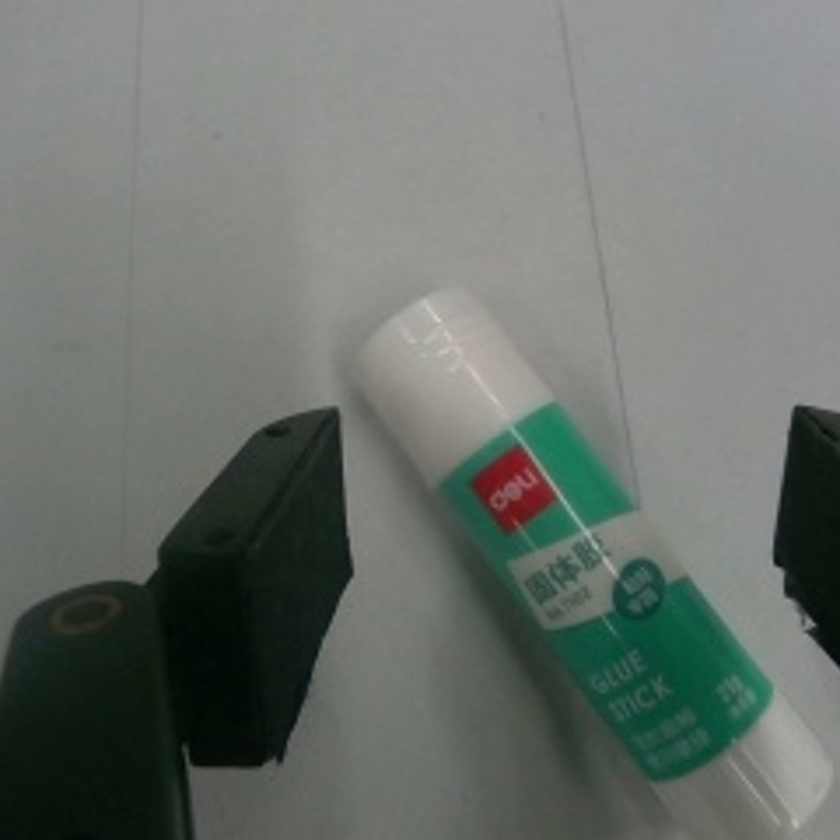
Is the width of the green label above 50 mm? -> no
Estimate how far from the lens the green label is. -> 114 mm
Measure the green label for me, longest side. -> 55 mm
